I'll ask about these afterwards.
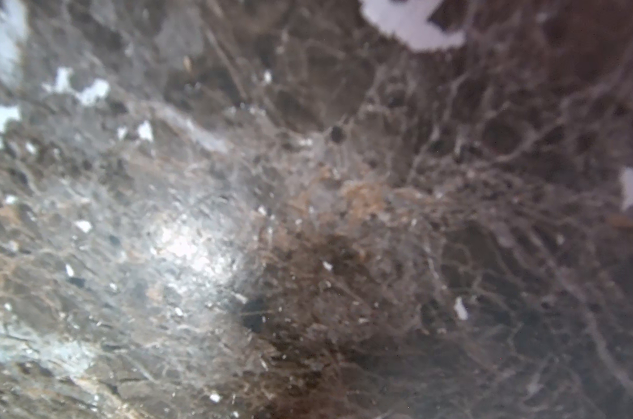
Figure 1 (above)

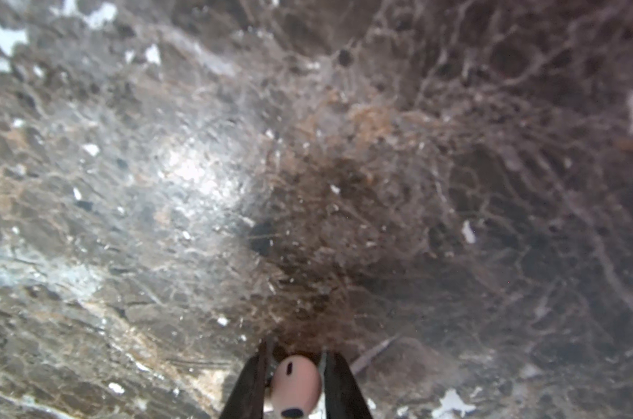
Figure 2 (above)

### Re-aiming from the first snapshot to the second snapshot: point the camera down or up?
Down

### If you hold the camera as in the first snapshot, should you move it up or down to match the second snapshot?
Down

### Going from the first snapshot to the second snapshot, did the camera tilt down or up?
Down

